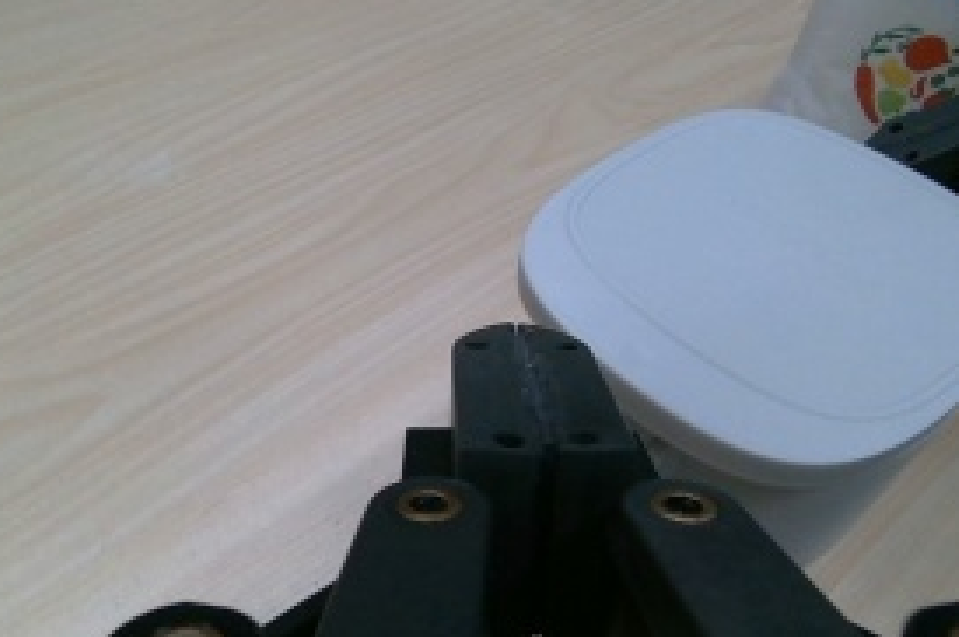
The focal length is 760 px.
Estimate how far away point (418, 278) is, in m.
0.288
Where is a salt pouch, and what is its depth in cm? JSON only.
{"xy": [915, 33], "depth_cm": 26.2}
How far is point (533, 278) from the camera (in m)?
0.114
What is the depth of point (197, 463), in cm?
23.3
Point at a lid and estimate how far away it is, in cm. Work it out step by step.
Position in the image: (792, 295)
Edge pixels: (575, 183), (958, 402)
Apparent span = √((958 - 575)² + (402 - 183)²) = 441 px
Real span ≈ 7.2 cm
Distance from the camera = focal length × real span / apparent span = 760 × 7.2 / 441 = 12.4 cm
